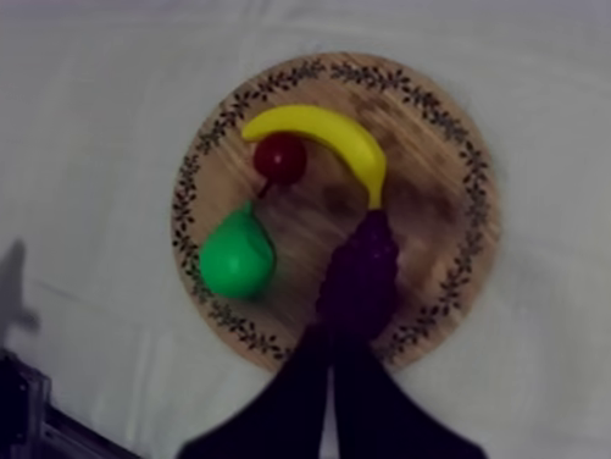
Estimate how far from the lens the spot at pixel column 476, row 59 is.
The spot at pixel column 476, row 59 sits about 402 mm away.

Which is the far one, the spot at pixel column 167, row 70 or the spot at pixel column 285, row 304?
The spot at pixel column 167, row 70, it's more distant.

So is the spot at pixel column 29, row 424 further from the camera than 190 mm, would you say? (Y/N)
Y

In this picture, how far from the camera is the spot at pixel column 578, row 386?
About 354 mm from the camera.

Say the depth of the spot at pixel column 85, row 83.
About 523 mm.

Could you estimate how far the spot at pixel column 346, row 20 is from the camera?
Close to 437 mm.

